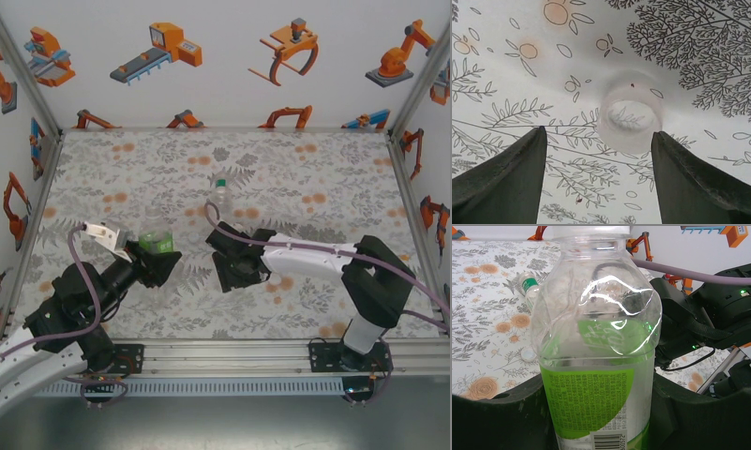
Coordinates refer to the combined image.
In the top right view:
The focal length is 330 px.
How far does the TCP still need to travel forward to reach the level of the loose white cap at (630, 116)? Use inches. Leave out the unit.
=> 0.7
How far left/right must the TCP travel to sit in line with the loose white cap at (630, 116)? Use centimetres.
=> right 1.6
